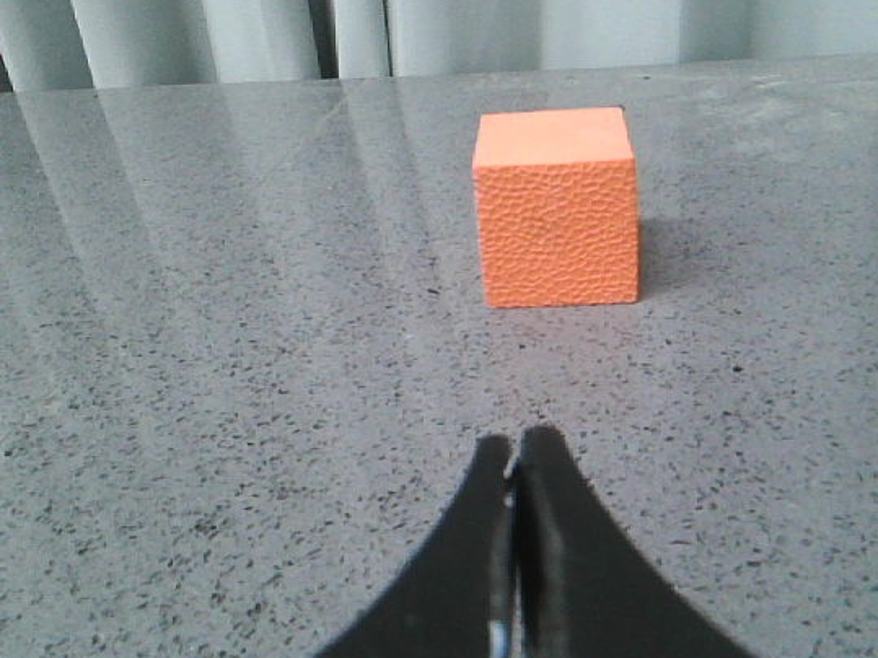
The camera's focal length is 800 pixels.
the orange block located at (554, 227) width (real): 0.058 m
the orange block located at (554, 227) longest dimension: 0.083 m
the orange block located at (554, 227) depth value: 0.296 m
